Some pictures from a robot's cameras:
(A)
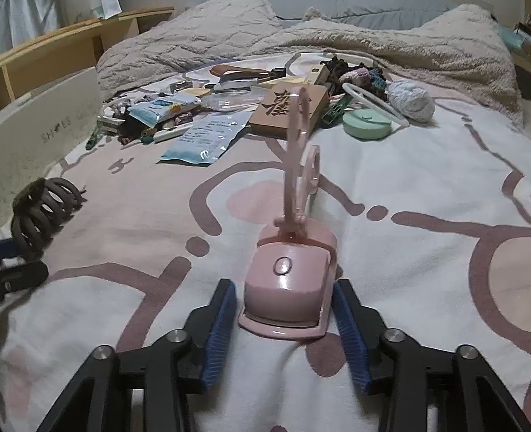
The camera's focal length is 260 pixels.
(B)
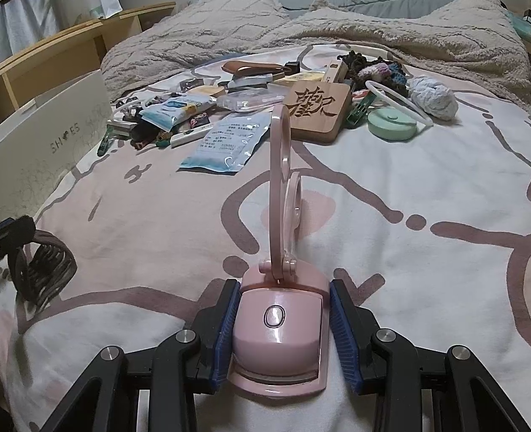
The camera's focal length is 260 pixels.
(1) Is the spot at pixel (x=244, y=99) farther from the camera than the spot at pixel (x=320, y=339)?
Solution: Yes.
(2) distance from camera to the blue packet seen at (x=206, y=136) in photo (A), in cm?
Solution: Estimated at 24.4 centimeters.
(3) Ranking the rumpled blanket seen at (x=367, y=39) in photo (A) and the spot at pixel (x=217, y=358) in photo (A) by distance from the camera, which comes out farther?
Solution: The rumpled blanket seen at (x=367, y=39) in photo (A) is more distant.
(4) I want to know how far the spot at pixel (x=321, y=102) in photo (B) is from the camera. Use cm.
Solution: The spot at pixel (x=321, y=102) in photo (B) sits about 23.8 centimeters away.
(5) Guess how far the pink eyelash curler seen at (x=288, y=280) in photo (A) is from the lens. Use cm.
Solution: Maybe 10.2 centimeters.
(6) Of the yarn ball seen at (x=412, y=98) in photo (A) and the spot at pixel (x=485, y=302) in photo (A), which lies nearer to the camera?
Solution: I'd say the spot at pixel (x=485, y=302) in photo (A).
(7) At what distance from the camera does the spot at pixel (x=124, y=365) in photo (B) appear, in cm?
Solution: Looks like 6.4 centimeters.
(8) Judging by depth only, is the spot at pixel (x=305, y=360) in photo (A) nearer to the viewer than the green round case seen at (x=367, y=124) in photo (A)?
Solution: Yes.
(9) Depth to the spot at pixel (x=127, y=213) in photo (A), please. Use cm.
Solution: Around 17.2 centimeters.
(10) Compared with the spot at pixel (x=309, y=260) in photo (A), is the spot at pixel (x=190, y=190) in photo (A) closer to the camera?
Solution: No.
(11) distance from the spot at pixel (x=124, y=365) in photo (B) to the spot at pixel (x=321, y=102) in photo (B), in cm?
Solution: I'd say 25.6 centimeters.
